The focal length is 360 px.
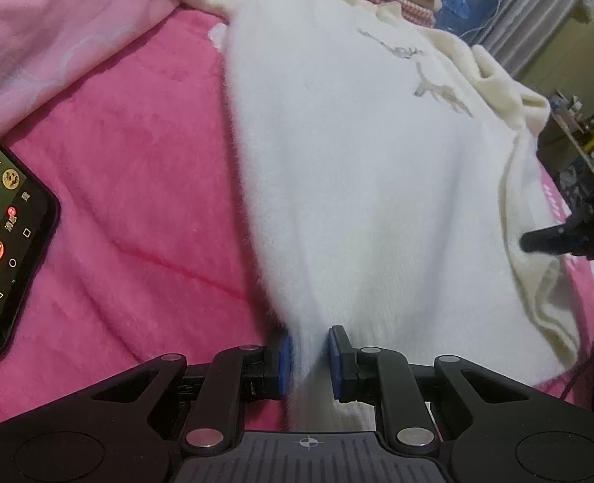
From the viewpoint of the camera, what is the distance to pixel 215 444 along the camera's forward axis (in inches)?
2.35

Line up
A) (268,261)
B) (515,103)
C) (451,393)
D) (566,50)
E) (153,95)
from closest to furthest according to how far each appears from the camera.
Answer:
(451,393) < (268,261) < (153,95) < (515,103) < (566,50)

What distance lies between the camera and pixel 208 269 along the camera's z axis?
0.14 m

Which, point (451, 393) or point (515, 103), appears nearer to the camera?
point (451, 393)

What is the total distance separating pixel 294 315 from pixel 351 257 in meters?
0.05

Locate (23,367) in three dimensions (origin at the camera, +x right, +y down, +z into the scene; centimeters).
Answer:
(-9.6, 4.3, 9.1)

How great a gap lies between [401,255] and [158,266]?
4.75 inches

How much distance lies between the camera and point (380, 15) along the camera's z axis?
480mm

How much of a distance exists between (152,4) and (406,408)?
0.844ft

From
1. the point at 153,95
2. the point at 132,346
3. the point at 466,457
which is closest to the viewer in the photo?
the point at 466,457

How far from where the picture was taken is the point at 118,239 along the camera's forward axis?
0.424 ft

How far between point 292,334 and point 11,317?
0.11 meters

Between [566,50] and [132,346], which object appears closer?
[132,346]

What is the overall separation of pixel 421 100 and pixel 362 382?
313mm

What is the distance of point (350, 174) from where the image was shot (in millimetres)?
197

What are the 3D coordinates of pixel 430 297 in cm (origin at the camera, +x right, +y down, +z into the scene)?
(7.0, 2.9, 17.7)

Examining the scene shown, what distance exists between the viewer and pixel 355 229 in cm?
17.8

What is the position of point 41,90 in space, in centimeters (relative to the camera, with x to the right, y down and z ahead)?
(-12.2, -7.2, 12.6)

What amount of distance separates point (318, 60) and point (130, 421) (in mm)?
276

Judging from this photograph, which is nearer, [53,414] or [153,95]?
[53,414]

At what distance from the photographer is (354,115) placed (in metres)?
0.23

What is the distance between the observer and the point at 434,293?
179 millimetres

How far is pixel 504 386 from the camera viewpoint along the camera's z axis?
76 millimetres
